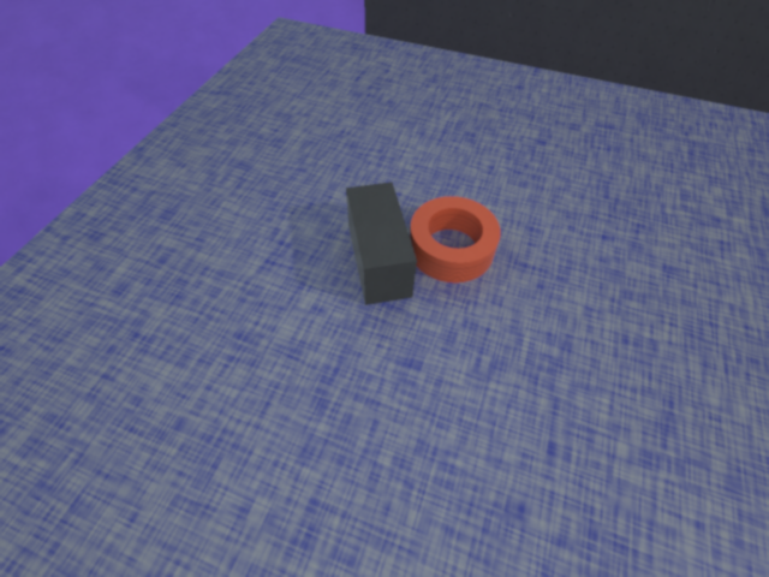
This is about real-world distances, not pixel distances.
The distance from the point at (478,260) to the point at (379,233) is 5.7 cm.
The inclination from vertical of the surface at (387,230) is 90 degrees.
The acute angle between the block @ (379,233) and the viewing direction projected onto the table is 12 degrees.
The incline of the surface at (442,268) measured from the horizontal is 90 degrees.
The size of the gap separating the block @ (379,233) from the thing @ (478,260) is 0.5 cm.
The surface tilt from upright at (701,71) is 0 degrees.
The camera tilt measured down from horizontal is 55 degrees.
